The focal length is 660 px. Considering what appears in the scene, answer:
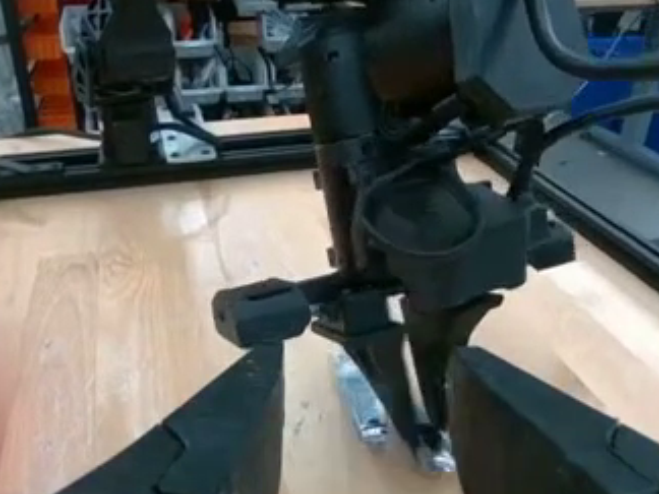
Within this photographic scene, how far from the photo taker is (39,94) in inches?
101.43

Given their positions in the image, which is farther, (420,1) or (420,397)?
(420,397)

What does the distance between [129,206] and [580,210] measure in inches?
15.79

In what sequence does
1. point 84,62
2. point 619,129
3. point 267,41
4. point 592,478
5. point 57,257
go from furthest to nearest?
point 619,129
point 267,41
point 84,62
point 57,257
point 592,478

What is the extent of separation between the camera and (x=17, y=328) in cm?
43.3

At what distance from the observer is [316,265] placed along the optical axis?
0.516 metres

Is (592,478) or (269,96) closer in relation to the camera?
(592,478)

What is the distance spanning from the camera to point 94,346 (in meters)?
0.417

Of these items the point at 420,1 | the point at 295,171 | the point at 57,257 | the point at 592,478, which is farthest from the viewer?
the point at 295,171

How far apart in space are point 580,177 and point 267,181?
2.411 m

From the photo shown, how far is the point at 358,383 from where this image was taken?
384 millimetres

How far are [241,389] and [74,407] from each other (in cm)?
32.1

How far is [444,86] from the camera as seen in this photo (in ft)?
0.829

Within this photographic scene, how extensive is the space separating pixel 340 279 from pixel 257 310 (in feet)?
0.150

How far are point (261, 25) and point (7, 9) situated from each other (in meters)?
1.028

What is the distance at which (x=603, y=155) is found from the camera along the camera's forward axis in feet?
9.852

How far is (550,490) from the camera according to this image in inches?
2.81

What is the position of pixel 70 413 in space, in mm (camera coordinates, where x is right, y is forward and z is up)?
(-145, 362, -93)

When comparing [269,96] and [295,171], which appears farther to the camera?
[269,96]

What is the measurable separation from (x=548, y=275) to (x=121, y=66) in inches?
15.77

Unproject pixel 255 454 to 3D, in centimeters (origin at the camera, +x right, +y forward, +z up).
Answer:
(-0.9, 7.6, -2.4)

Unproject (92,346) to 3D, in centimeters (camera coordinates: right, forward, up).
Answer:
(-15.2, 41.7, -6.4)

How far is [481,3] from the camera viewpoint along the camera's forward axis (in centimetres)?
23.1
